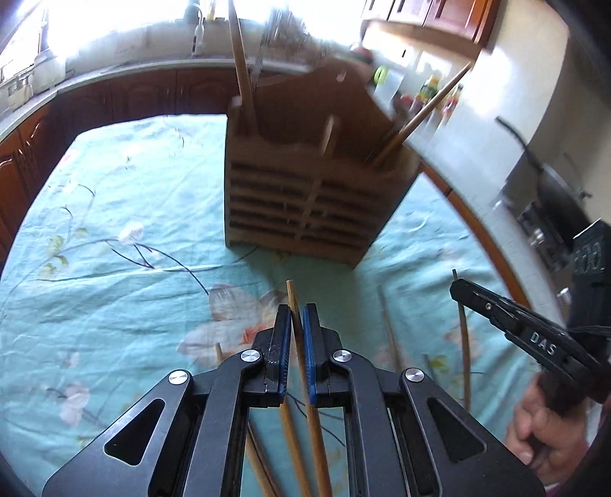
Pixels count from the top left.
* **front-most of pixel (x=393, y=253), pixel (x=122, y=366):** pixel (x=122, y=366)
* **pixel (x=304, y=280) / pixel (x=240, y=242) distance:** 2.9 inches
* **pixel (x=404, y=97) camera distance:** 39.7 inches
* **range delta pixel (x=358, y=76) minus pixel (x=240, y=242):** -3.1 inches
